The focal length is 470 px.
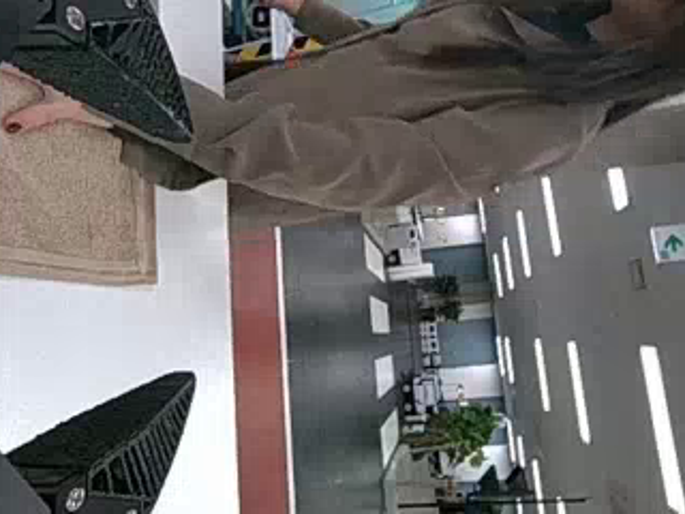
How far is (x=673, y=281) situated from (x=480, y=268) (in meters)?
6.966

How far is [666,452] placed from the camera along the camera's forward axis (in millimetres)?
3400

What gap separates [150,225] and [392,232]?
8.676 metres

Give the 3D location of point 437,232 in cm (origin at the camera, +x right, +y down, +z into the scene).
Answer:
(216.1, -55.5, 1037.0)

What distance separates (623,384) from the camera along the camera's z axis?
4254 millimetres

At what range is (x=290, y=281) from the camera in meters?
3.539

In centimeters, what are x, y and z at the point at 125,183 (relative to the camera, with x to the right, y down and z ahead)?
(-20.4, -7.0, 45.3)

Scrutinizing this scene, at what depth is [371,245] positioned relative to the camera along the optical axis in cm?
760.6

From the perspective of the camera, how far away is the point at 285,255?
348.9cm

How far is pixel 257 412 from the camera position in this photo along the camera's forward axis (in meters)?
2.766

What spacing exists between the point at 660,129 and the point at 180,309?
2.511 m

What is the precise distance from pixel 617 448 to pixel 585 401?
1.056 meters

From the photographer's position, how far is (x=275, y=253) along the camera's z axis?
129.43 inches

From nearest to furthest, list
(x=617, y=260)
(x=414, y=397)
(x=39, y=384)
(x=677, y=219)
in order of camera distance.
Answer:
(x=39, y=384)
(x=677, y=219)
(x=617, y=260)
(x=414, y=397)

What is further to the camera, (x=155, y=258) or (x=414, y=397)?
(x=414, y=397)

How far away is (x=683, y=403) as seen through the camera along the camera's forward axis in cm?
311.3

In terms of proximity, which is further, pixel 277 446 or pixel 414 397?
pixel 414 397

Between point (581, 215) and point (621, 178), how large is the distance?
53.20 inches

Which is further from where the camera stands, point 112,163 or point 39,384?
point 112,163

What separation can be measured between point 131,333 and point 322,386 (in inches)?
146.57

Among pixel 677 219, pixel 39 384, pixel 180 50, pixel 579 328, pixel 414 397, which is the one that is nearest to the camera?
pixel 39 384

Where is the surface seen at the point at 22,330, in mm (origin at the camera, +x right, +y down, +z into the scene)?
(-225, 52, 343)

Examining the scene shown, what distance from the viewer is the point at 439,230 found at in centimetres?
1037.4
